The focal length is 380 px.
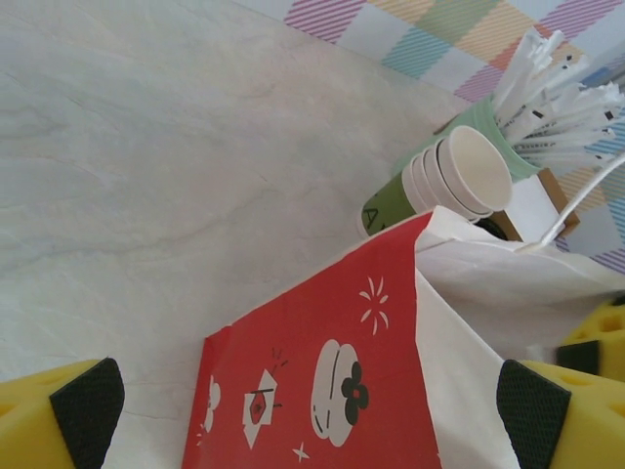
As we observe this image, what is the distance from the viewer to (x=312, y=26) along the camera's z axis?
1.768 feet

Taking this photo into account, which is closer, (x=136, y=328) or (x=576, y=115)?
(x=136, y=328)

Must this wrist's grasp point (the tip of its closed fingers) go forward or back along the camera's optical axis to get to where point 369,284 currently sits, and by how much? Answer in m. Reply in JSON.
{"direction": "forward", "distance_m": 0.053}

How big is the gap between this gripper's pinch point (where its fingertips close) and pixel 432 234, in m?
0.071

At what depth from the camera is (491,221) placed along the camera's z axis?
0.552m

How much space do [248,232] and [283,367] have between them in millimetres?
215

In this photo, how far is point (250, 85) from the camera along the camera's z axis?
0.459 meters

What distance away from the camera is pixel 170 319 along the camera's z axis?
0.320m

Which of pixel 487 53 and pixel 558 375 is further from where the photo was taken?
pixel 487 53

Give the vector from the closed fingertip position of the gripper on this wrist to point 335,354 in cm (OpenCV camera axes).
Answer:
(1.1, 1.3, 6.2)

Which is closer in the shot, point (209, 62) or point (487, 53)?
point (209, 62)

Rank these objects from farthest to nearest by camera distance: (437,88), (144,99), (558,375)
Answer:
(437,88) > (144,99) > (558,375)

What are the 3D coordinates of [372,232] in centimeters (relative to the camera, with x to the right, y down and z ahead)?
(7.6, -0.4, 44.3)

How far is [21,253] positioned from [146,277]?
3.54 inches

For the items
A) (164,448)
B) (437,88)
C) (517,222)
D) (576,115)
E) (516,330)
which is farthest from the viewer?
(437,88)

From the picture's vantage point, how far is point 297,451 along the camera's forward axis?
0.539 feet

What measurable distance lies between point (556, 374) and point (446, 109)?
0.674 m

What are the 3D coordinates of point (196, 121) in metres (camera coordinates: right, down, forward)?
(-0.116, -0.120, 0.402)

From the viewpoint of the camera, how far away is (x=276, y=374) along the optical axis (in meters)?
0.196

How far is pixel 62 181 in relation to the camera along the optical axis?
31.6cm

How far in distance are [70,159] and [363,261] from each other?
29.2 cm

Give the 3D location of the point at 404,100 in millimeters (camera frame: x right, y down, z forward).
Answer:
(158, -219, 617)

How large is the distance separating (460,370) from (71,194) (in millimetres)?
321

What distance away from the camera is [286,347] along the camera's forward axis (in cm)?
19.3

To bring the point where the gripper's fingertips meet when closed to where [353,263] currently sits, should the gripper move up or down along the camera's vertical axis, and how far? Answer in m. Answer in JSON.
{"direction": "up", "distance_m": 0.024}

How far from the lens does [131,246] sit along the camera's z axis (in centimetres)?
32.5
